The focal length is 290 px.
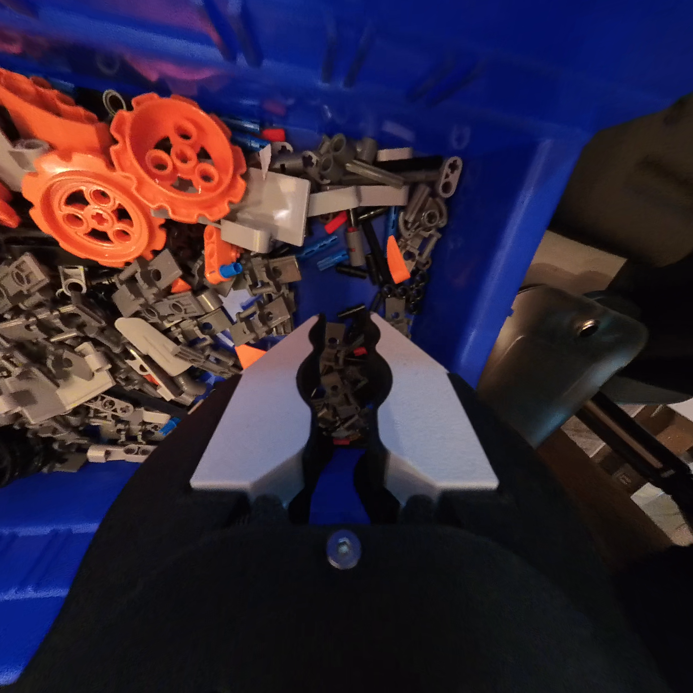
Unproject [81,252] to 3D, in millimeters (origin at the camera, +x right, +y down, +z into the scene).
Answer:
(-98, -35, 107)

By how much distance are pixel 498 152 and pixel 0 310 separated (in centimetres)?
20.8

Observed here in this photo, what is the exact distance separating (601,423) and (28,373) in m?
0.37

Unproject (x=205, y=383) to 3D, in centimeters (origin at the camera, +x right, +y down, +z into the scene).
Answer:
(-8.2, 2.2, 17.0)

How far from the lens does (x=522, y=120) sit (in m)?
0.08

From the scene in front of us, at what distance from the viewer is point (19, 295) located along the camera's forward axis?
0.385 feet

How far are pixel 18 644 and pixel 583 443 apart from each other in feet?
6.30

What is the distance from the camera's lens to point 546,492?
6.1 centimetres

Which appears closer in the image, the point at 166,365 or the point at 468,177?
the point at 468,177

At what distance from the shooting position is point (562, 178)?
0.10m

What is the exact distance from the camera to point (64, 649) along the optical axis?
4.2cm

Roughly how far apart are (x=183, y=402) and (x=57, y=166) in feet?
0.39

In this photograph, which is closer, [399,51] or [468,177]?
[399,51]

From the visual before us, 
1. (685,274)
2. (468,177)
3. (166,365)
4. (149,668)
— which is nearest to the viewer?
(149,668)

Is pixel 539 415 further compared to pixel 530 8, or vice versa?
pixel 539 415

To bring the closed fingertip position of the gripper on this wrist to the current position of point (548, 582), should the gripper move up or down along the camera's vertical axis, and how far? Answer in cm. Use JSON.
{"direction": "down", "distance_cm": 5.4}

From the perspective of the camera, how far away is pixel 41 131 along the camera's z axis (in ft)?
0.30

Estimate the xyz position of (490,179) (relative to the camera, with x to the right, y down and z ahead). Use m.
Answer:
(0.055, -0.064, 0.111)

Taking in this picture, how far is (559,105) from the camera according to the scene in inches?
2.82

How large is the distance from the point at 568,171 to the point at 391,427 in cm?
9.9

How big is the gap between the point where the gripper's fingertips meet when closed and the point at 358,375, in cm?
4.1

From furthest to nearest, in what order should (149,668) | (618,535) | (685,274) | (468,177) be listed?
(618,535)
(685,274)
(468,177)
(149,668)

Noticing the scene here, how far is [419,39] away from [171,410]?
0.19 meters

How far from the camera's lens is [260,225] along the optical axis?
11.6 centimetres

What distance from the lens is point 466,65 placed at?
0.06 meters

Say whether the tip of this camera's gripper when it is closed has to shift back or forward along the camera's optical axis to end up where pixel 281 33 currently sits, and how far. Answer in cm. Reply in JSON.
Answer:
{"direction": "back", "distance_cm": 9.3}

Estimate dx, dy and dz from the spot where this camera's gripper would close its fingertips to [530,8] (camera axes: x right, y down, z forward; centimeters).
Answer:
(2.8, -3.6, -10.7)
